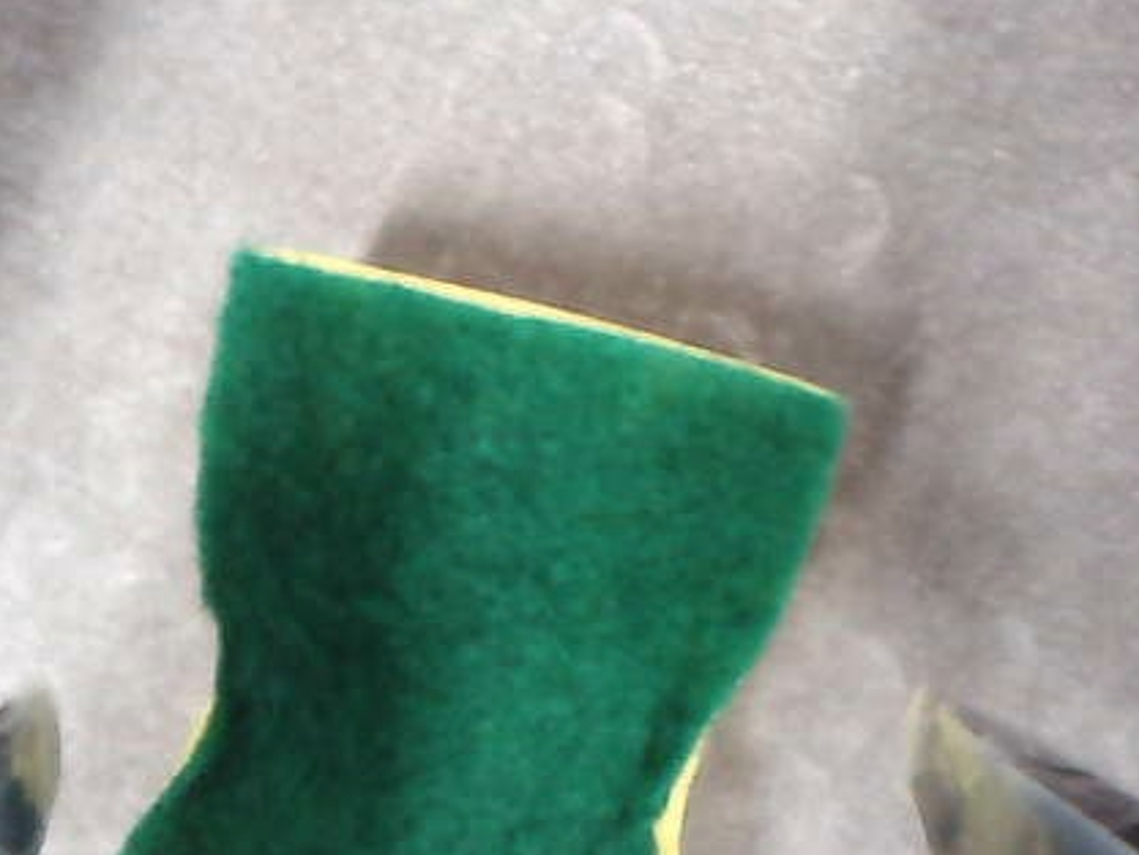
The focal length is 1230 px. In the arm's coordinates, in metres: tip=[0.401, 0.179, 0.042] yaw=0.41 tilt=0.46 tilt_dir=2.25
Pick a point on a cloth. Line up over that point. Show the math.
Cloth: at (446, 741)
Going straight down, the gripper lands at: (490, 726)
Error right in the image ≈ -0.004 m
Error up in the image ≈ -0.002 m
Image right, in the arm's axes = (cos(yaw), sin(yaw)) = (cos(0.41), sin(0.41)) = (0.917, 0.399)
Image up, in the arm's axes = (-sin(yaw), cos(yaw)) = (-0.399, 0.917)
Move = error right × image right + error up × image up = -0.004 × (0.917, 0.399) + (-0.002) × (-0.399, 0.917) = (-0.003, -0.003) m
New position = tip + move = (0.401, 0.179) + (-0.003, -0.003) = (0.398, 0.176) m
Distance to move = √((-0.003)² + (-0.003)²) = 0.004 m
Lined up before the move (within 0.02 m)? 0.004 < 0.02, so yes
